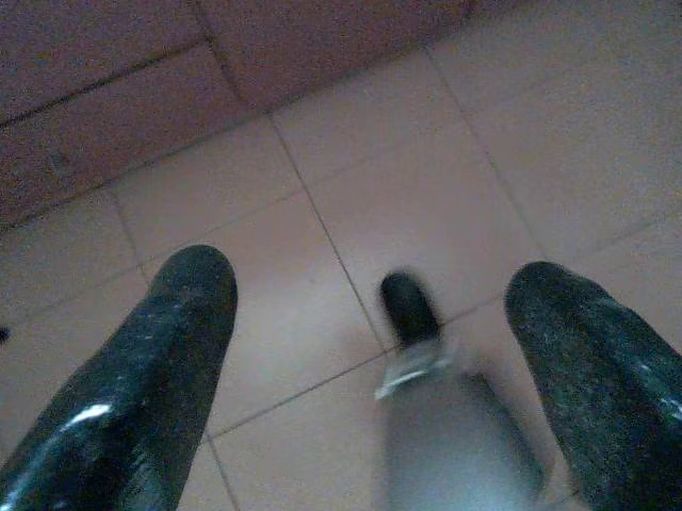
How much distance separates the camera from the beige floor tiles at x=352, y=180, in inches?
27.4 inches.
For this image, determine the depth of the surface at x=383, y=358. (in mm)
653 millimetres.
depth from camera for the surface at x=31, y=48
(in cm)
42.3 centimetres.
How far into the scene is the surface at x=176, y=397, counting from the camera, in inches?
2.6 inches.
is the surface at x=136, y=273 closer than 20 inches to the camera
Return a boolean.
False
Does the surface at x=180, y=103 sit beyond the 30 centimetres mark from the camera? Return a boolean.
True
